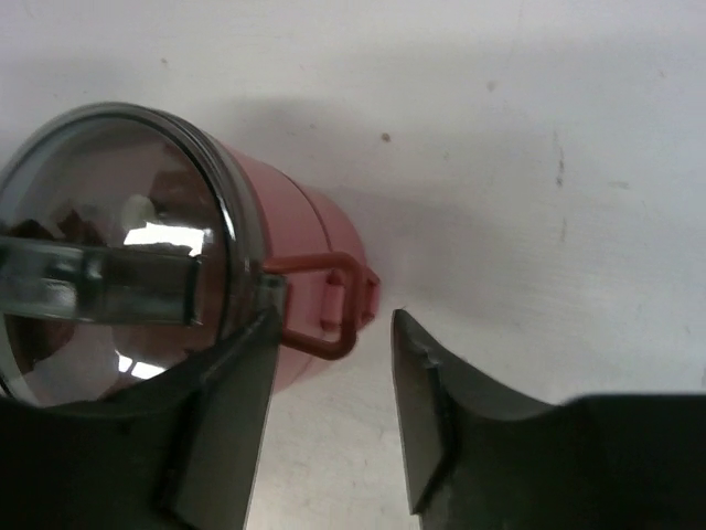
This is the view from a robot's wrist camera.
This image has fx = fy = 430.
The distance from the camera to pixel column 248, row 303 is 16 cm.
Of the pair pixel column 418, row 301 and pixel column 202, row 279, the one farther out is pixel column 418, row 301.
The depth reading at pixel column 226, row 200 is 16 cm.
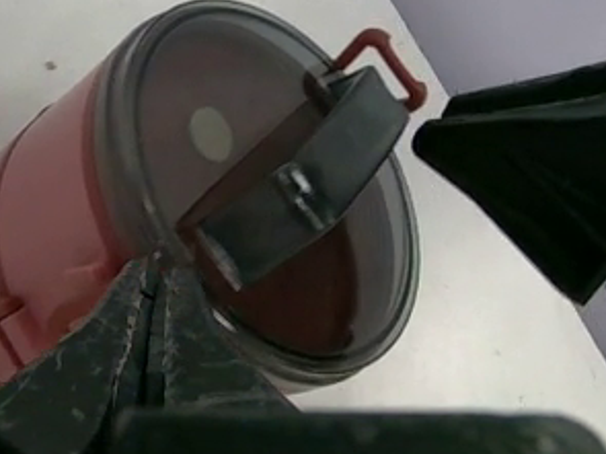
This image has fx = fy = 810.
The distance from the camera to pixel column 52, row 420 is 8 cm.
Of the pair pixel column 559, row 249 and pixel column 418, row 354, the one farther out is pixel column 418, row 354.
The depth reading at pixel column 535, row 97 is 29 cm.
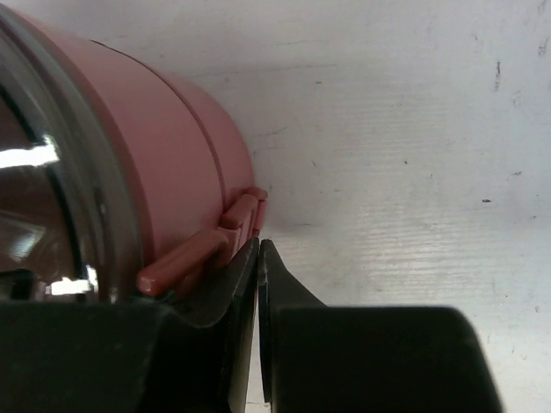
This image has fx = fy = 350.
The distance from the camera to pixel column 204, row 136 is 15 cm.
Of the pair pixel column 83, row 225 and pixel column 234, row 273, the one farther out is pixel column 234, row 273.
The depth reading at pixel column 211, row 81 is 21 cm.
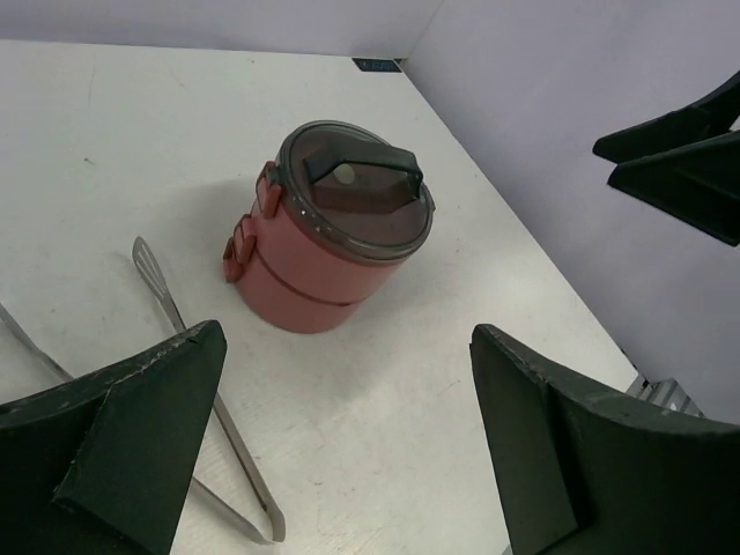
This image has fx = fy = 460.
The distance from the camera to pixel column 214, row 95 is 57 cm.
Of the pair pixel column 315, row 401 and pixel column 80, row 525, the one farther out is pixel column 315, row 401.
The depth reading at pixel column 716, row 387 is 70 cm.
